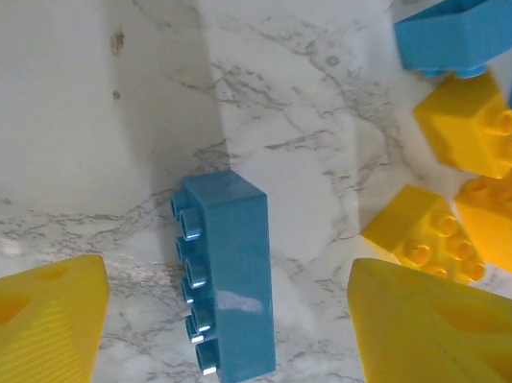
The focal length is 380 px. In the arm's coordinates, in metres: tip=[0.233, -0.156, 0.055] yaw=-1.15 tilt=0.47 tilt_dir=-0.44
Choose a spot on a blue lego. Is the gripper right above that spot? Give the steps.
Blue lego: pixel (220, 209)
Spot straight below the gripper: (211, 254)
Gap right in the image: about 0.003 m
Gap up in the image: about 0.013 m
Image right, in the arm's axes = (cos(yaw), sin(yaw)) = (cos(-1.15), sin(-1.15)) = (0.408, -0.913)
Image up, in the arm's axes = (-sin(yaw), cos(yaw)) = (0.913, 0.408)
Move = gap right * image right + gap up * image up = 0.003 * (0.408, -0.913) + 0.013 * (0.913, 0.408) = (0.013, 0.003) m
Goal = tip + move = (0.233, -0.156) + (0.013, 0.003) = (0.246, -0.153) m
Length of the move = sqrt(0.013^2 + 0.003^2) = 0.013 m
Lined up (within 0.02 m)? 0.013 < 0.02, so yes
